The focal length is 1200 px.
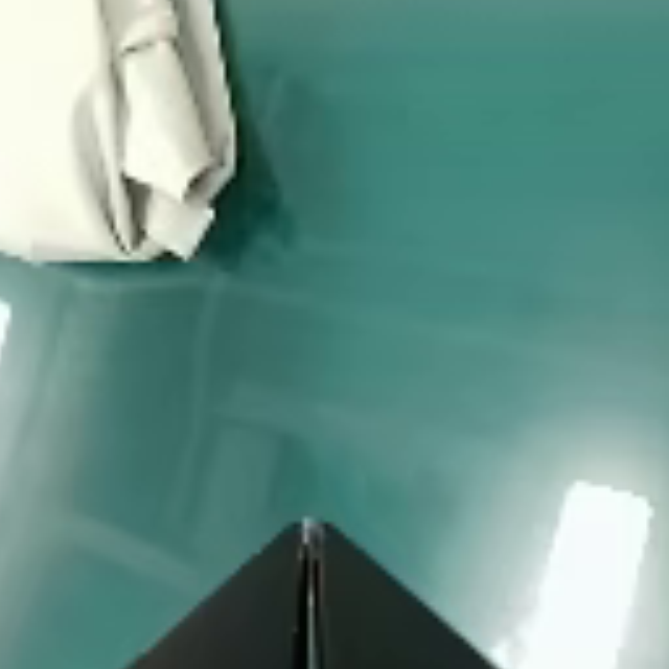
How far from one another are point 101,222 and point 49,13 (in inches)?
3.67

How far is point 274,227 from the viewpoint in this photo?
528mm

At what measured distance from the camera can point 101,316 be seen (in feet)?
1.871

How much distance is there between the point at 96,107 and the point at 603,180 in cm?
20.3

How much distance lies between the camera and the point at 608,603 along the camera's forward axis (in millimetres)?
416

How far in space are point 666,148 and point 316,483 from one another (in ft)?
0.606

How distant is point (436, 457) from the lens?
1.518 ft

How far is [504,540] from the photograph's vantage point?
0.441 m

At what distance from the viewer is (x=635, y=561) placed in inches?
16.35

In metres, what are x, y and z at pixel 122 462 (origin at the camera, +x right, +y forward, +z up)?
(-0.097, 0.543, -0.059)

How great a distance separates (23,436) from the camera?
1.905 ft

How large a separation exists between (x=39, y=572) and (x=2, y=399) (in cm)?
9.3

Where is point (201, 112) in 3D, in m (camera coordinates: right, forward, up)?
(-0.059, 0.532, 0.099)

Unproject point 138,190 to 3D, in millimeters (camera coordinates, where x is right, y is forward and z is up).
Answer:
(-84, 511, 62)

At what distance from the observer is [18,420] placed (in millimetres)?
585

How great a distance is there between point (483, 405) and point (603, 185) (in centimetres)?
9.2

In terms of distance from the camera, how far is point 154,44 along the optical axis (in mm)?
505

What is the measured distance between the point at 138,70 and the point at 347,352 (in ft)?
0.476
